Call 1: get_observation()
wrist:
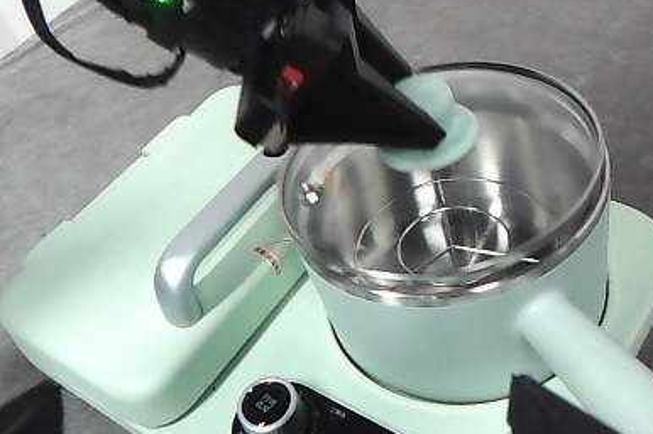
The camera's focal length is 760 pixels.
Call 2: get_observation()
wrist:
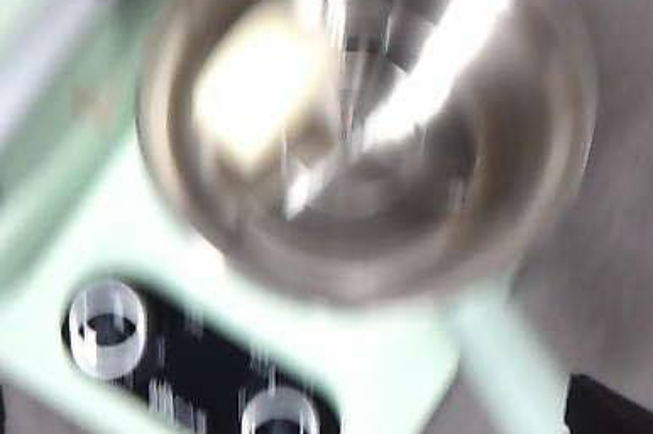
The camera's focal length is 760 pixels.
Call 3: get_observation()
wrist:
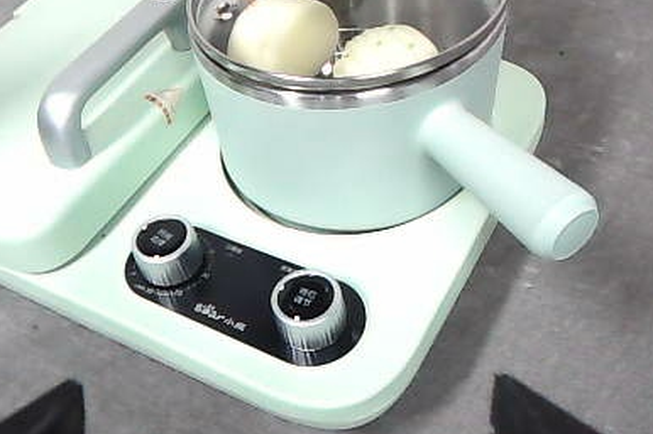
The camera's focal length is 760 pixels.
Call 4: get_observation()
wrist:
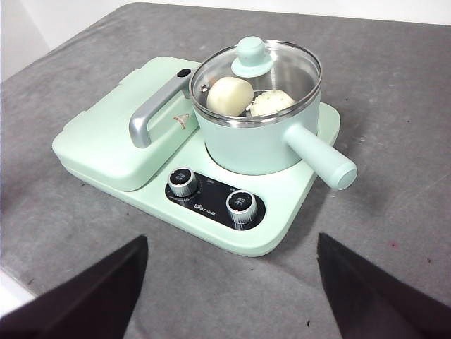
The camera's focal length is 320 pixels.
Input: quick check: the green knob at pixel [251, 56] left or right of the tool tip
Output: Right.
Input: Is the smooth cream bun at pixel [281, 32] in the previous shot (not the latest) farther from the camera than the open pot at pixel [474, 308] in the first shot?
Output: Yes.
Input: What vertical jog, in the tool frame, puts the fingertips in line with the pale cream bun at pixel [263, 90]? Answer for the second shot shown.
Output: 1.6 cm up.
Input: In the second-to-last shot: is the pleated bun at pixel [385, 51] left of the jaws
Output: No.
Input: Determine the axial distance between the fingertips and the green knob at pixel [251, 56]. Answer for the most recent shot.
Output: 25.8 cm.
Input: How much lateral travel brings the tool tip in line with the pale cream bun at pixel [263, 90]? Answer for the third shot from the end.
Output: 0.8 cm left.
